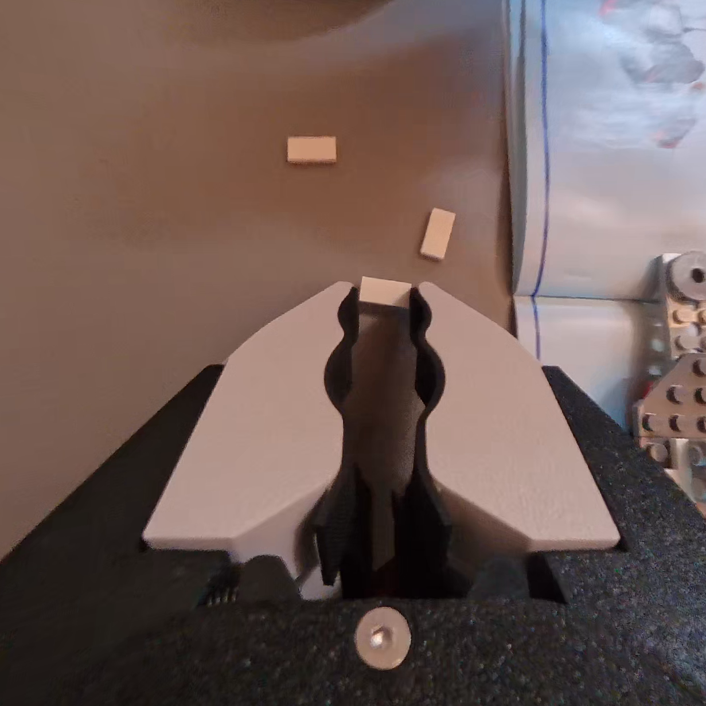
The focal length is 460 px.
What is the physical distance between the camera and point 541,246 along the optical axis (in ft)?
0.464

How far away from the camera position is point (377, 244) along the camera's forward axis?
0.495 feet

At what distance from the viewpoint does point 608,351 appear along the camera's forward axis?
145mm

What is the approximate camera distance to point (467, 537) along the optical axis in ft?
0.231

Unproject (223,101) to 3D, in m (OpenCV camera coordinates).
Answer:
(-0.043, -0.086, 0.155)

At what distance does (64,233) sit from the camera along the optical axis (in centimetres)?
15.4

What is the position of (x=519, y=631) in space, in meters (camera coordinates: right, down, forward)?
(0.019, 0.030, 0.052)

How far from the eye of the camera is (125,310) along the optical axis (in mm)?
152

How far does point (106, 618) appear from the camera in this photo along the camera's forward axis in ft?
0.197

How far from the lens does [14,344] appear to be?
15.3 centimetres

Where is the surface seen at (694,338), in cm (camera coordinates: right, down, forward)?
(10.4, -0.5, 13.1)

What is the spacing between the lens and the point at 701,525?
0.064 meters

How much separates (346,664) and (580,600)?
3.0cm

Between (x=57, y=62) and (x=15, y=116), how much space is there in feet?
0.076

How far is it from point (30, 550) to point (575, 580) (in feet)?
0.235
